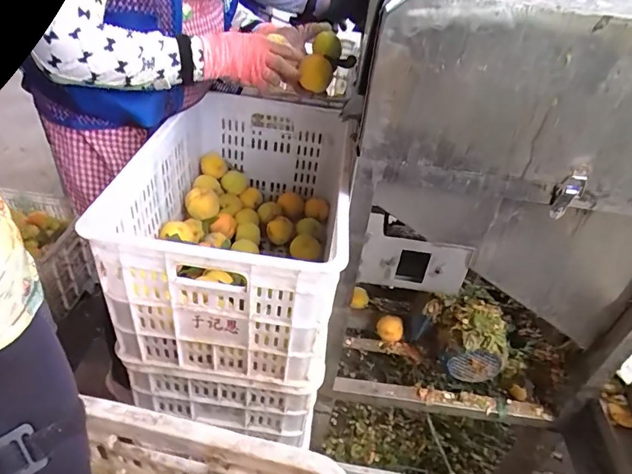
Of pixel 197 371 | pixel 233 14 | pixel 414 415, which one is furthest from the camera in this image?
pixel 414 415

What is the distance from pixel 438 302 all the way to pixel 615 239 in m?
0.435

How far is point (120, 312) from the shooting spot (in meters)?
0.674

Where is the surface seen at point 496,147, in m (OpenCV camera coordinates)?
(0.277, -0.138, 0.675)

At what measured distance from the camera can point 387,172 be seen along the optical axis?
2.249 ft

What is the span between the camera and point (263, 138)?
1009mm

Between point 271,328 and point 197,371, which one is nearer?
point 271,328

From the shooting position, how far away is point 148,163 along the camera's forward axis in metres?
0.729

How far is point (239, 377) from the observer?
743 mm

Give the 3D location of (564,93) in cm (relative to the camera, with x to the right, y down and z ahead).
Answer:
(34.1, -19.6, 60.3)

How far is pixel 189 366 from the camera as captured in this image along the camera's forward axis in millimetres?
741

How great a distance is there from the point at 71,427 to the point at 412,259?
2.100 ft

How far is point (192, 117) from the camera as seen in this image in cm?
94.2

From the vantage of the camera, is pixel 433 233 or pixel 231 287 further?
pixel 433 233

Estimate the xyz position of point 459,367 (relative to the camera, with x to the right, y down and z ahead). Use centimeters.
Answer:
(35.0, 31.9, 106.9)

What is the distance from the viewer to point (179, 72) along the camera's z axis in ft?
2.281

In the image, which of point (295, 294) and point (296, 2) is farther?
point (296, 2)

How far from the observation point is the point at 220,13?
0.830 meters

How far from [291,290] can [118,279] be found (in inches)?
9.63

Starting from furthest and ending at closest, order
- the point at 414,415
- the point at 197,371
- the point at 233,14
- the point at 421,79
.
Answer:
the point at 414,415
the point at 233,14
the point at 197,371
the point at 421,79

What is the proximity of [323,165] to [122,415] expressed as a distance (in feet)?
2.459

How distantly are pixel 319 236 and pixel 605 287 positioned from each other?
0.569m

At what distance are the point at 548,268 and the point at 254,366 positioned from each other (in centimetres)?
57.4
